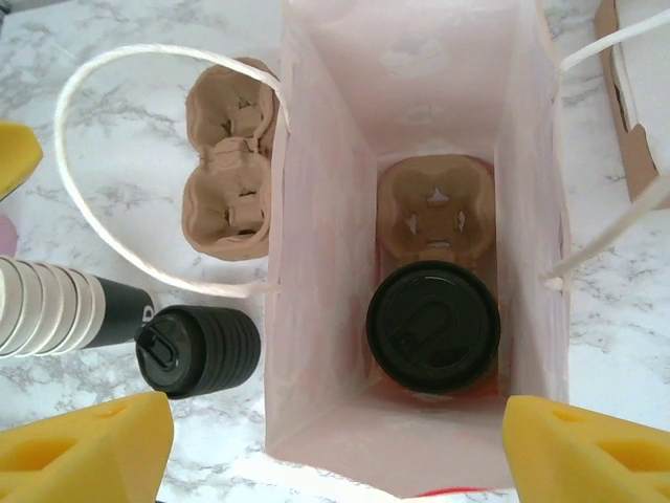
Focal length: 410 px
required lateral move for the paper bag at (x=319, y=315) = left
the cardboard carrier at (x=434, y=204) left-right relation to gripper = right
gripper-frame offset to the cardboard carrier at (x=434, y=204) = 9.7 cm to the right, 5.6 cm down, 33.3 cm forward
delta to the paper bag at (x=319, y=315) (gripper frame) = 1.1 cm to the left, 5.8 cm down, 12.9 cm forward
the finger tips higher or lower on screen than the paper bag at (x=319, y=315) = lower
